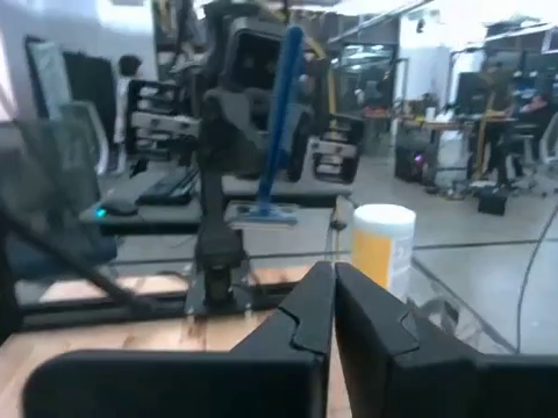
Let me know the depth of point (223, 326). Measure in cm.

Roughly 69.4 centimetres from the viewpoint.

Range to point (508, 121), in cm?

Looks like 444.9 centimetres.

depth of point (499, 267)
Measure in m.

I'd say 2.800 metres.

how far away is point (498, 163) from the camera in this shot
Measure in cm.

Maybe 458.8 centimetres.

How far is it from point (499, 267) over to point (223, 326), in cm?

279.1 centimetres or so.

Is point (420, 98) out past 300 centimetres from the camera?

yes

